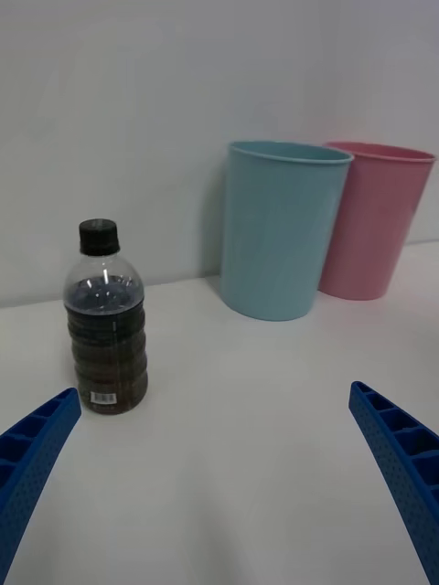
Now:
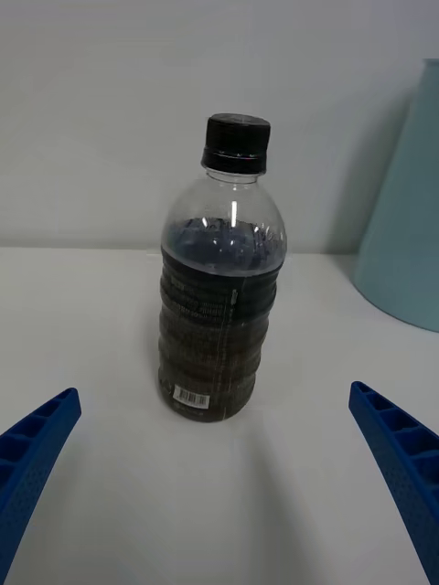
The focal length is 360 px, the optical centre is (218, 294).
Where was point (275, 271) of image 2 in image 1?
[138, 304]
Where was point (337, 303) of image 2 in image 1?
[209, 314]
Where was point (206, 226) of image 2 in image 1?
[90, 286]
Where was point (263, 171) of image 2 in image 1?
[119, 249]
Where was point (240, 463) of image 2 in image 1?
[142, 431]
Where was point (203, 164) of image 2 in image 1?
[81, 251]
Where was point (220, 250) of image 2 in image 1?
[101, 300]
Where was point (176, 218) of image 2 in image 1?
[71, 283]
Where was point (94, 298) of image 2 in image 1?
[16, 346]
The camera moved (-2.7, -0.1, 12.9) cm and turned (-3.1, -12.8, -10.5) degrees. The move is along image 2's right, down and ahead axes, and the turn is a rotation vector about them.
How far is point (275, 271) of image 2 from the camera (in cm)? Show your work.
In image 1: (138, 304)
Lens distortion: small
Corrected for the turn = (138, 304) rotated by (3.1, 12.8, 10.5) degrees = (221, 277)
Parallax in x = 221 − 275 = -54 px
Pixels from centre = 221 − 218 = 3 px
Depth = (focal length × move right − pixels from centre × move ahead) / parallax = (360 × (-2.7) − 3 × 12.9) / (-54) = (-972 − 38.7) / (-54) = -1010.7 / (-54) = 18.7 cm
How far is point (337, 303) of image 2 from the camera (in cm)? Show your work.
In image 1: (209, 314)
Lens distortion: small
Corrected for the turn = (209, 314) rotated by (3.1, 12.8, 10.5) degrees = (288, 300)
Parallax in x = 288 − 337 = -49 px
Pixels from centre = 288 − 218 = 70 px
Depth = (focal length × move right − pixels from centre × move ahead) / parallax = (360 × (-2.7) − 70 × 12.9) / (-49) = (-972 − 903) / (-49) = -1875 / (-49) = 38.3 cm
